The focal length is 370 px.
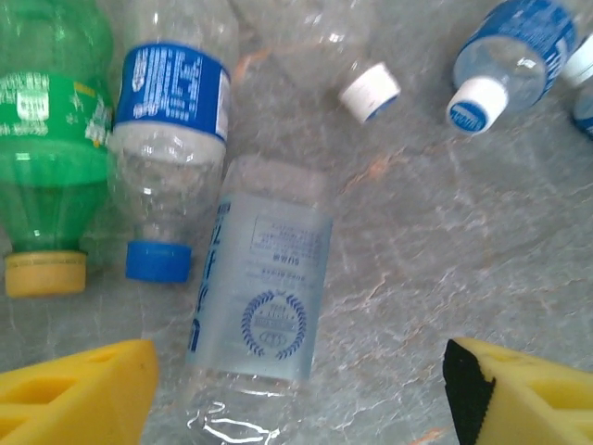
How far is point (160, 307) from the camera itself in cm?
19.8

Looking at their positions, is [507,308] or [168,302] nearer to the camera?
[168,302]

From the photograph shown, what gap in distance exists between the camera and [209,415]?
0.472 feet

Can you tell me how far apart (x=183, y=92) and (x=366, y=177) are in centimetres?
12.8

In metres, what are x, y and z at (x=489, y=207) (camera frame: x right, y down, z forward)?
(0.141, -0.012, 0.258)

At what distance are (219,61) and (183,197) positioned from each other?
7.2 centimetres

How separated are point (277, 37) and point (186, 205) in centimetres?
11.7

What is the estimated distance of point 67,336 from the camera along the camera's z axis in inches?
7.29

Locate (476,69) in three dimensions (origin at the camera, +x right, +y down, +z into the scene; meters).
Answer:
(0.122, -0.101, 0.238)

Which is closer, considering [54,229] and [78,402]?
[78,402]

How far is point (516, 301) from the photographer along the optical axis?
0.245 metres

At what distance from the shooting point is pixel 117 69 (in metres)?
0.217

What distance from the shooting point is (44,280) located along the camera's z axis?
5.99 inches

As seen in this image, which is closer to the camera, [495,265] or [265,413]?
[265,413]

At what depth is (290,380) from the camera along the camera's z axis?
15.3cm

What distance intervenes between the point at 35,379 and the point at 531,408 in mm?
91

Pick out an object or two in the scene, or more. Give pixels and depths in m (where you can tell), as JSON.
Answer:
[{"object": "blue-labelled bottle", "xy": [514, 46], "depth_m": 0.221}, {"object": "white-capped bottle", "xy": [315, 37], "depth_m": 0.204}, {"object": "table", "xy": [445, 241], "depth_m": 0.244}, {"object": "blue-capped bottle", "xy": [171, 130], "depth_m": 0.166}, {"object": "green bottle", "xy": [46, 139], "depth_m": 0.151}, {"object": "clear bottle", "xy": [264, 297]}]

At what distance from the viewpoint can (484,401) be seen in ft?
0.243
